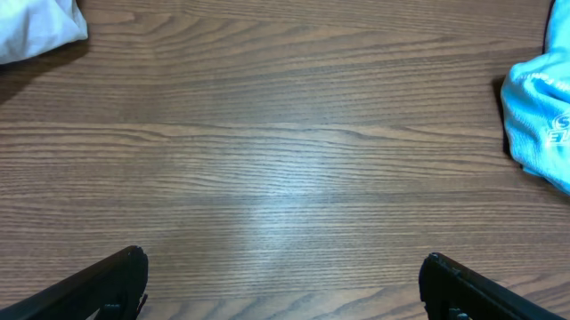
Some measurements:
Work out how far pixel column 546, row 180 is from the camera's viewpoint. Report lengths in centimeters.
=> about 33.1cm
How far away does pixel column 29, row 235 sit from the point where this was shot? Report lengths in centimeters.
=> about 23.7cm
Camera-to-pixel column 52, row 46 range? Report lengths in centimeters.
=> about 24.6cm
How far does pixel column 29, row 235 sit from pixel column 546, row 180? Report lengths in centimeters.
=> about 52.4cm
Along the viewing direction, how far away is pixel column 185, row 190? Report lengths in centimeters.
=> about 26.5cm
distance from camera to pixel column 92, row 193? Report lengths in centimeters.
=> about 25.2cm
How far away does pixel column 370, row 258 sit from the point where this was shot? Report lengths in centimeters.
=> about 27.8cm
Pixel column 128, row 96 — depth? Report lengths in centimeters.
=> about 27.6cm
